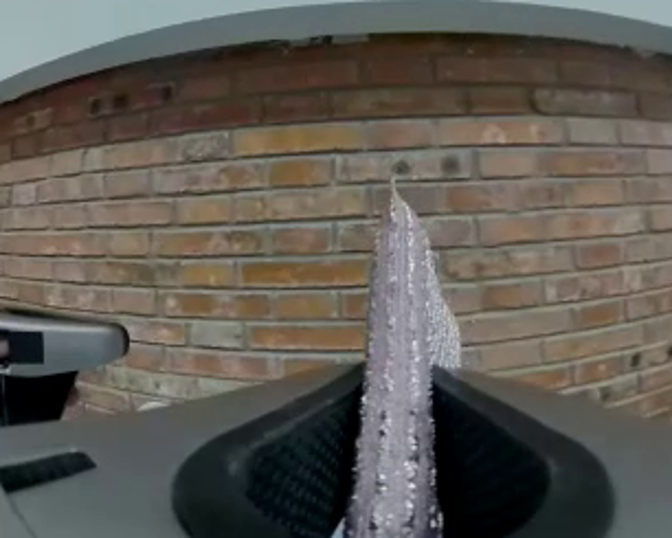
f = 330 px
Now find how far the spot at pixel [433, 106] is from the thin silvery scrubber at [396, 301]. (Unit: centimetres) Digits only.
50.4
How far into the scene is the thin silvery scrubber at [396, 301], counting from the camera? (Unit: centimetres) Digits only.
10.3
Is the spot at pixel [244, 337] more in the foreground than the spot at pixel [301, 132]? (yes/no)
No
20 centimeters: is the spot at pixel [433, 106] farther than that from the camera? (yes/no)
Yes
